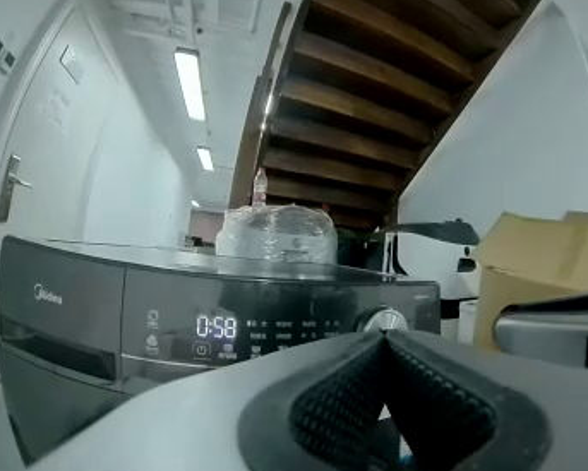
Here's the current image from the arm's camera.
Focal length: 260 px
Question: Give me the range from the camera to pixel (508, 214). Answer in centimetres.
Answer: 71 centimetres.

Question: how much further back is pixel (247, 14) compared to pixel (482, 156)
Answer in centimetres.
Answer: 28 centimetres.

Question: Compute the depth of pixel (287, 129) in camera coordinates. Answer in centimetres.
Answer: 165 centimetres.

